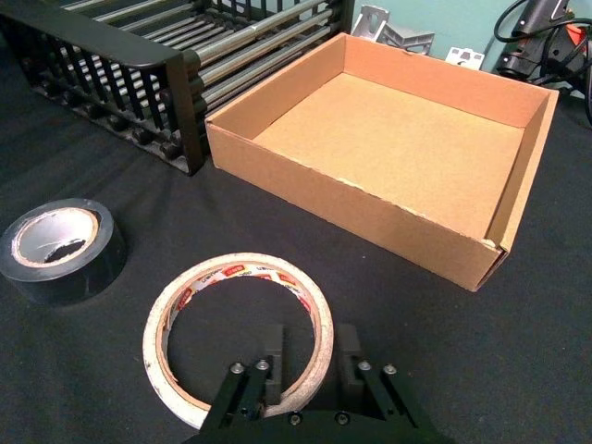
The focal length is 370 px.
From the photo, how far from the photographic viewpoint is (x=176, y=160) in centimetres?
27.7

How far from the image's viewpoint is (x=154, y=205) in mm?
250

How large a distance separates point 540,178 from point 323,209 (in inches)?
6.99

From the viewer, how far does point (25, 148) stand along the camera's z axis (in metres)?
0.29

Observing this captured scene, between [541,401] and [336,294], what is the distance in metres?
0.11

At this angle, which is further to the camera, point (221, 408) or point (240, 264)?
point (240, 264)

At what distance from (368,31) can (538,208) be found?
0.997ft

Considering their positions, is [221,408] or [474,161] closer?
[221,408]

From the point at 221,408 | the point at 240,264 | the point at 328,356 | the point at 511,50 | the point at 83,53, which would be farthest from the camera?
the point at 511,50

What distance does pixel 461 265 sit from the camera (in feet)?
0.66

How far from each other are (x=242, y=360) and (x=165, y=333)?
41 mm

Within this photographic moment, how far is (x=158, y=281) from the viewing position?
20.8 cm

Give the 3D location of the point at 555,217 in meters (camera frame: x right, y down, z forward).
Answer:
(0.179, -0.007, 0.251)

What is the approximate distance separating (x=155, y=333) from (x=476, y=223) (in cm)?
20.8

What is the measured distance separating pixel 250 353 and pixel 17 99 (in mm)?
344

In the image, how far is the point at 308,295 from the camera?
19.5cm

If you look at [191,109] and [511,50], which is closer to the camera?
[191,109]

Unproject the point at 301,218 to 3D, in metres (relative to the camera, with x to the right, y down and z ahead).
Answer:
(0.002, -0.006, 0.244)

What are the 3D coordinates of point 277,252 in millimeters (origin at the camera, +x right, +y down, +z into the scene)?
(-13, 15, 225)

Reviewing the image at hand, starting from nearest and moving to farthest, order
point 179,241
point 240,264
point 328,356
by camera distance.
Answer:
point 328,356
point 240,264
point 179,241

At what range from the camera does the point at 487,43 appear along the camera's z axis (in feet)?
1.29

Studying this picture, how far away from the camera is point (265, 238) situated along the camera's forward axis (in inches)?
9.14

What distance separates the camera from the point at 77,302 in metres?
0.20
